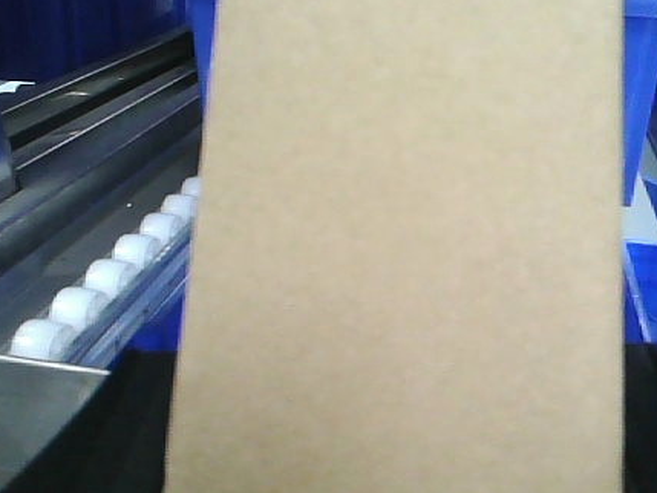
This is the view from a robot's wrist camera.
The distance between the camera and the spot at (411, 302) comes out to 8.2 centimeters.
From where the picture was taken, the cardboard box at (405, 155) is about 8.1 centimeters away.
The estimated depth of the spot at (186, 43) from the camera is 91.6 centimeters.
